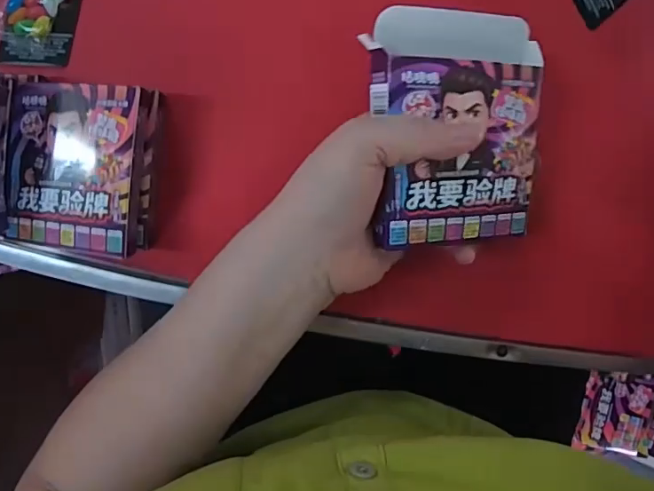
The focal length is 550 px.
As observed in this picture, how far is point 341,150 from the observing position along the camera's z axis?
240mm

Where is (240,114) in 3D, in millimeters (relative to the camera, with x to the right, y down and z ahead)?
(-55, -82, 336)

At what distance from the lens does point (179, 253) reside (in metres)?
0.335

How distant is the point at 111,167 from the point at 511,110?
0.714 ft

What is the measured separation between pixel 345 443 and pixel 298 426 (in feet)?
0.258

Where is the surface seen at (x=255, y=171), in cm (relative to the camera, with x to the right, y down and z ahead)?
(-4.6, -4.7, 34.4)

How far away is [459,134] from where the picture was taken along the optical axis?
247mm

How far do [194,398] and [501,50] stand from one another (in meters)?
0.232

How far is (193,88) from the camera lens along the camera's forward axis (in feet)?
1.069

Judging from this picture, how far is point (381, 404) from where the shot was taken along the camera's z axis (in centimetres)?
35.2

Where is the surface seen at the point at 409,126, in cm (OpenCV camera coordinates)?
(3.7, -5.3, 23.9)

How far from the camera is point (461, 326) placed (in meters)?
0.344

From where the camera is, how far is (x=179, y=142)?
1.063 feet

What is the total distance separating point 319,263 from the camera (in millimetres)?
261

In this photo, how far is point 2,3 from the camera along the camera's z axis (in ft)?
0.986
